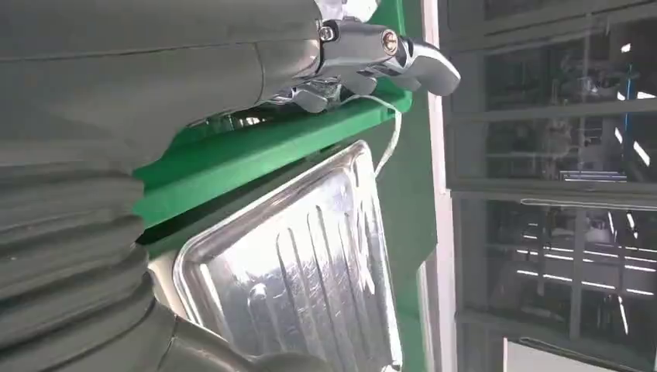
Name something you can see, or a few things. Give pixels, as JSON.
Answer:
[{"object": "steel pan", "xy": [309, 272]}]

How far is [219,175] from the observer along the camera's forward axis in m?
0.19

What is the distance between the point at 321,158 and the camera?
323mm
